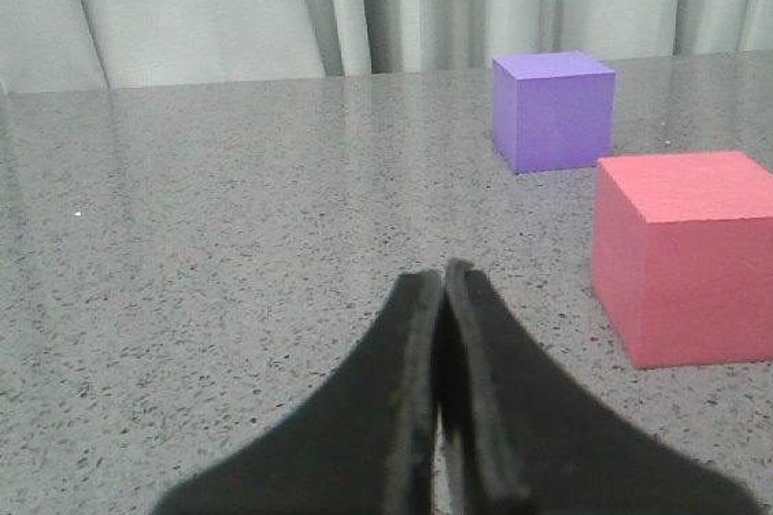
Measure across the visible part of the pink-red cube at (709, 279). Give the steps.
Physical size ~ 8.0 cm
Edge pixels: (704, 154), (713, 362)
Size in pixels = sqrt((713 - 704)**2 + (362 - 154)**2) = 208 px
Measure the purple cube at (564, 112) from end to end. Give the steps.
Physical size ~ 7.6 cm
Edge pixels: (494, 112), (611, 112)
Size in pixels = 611 - 494 = 117 px
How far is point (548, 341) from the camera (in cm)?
25.7
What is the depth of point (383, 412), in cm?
7.2
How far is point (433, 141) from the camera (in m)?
0.467
